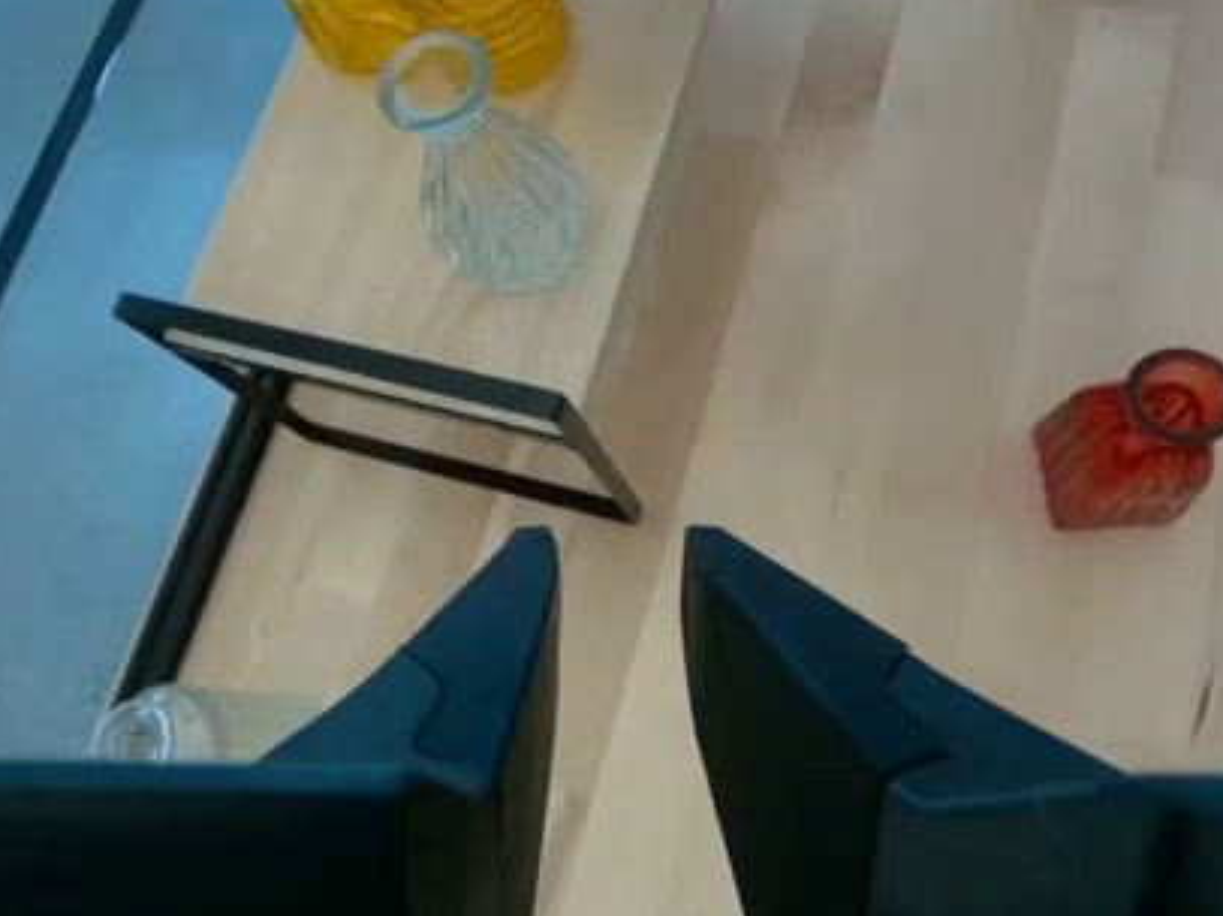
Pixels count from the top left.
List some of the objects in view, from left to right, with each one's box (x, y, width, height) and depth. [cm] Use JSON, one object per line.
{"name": "clear glass vase", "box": [90, 684, 232, 78], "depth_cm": 39.3}
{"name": "black metal frame", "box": [114, 292, 528, 232], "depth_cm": 38.9}
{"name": "black metal frame", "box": [114, 401, 160, 298], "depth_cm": 55.0}
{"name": "clear glass vase", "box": [380, 33, 204, 259], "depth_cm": 33.8}

